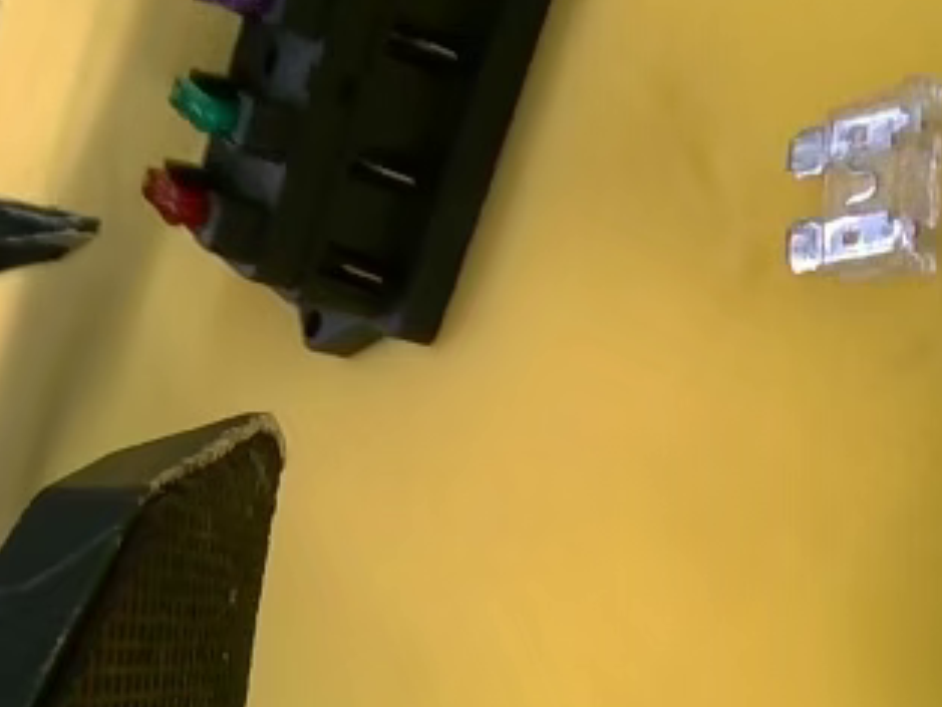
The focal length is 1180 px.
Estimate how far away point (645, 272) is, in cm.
14.3
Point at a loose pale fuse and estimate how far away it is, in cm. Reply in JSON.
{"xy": [868, 185], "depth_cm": 11.4}
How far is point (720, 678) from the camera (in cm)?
12.3
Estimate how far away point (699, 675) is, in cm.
12.5
